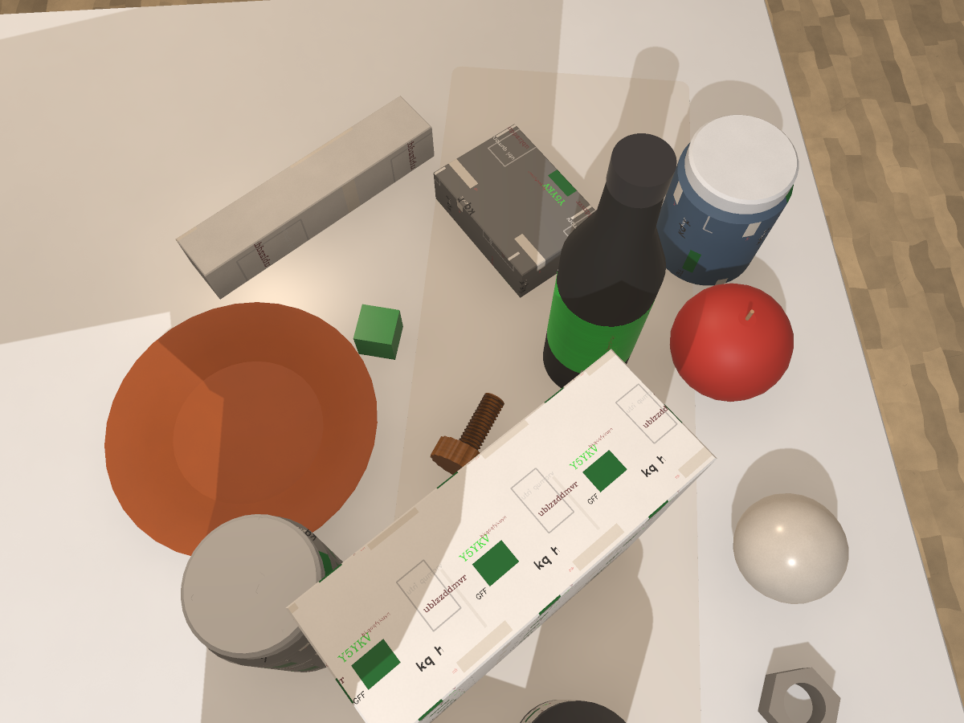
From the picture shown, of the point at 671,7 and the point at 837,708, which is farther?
the point at 671,7

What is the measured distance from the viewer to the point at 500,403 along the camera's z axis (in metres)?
0.538

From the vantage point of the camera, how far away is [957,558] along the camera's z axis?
1.153 m

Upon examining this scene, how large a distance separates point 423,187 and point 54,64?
346 mm

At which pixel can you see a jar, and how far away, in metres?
(255, 591), 0.376 metres

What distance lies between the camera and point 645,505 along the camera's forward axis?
312 mm

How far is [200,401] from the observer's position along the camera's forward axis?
0.560 meters

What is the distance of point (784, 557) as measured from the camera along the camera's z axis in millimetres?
461

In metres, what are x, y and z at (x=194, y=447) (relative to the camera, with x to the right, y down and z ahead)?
(-0.198, 0.060, 0.546)

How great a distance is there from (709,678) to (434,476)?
21.6 centimetres

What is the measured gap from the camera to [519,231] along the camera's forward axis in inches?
22.71

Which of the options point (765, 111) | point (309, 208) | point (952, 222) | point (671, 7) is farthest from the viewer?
point (952, 222)

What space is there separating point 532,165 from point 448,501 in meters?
0.355

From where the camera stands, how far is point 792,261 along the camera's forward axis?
0.608 meters

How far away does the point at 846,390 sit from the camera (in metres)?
0.567

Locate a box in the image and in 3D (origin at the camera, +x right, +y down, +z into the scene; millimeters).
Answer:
(308, 197), at (-129, -122, 587)

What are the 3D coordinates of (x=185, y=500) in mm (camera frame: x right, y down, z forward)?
(-197, 93, 528)

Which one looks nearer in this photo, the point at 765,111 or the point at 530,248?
the point at 530,248

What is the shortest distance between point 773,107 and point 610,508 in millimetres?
487
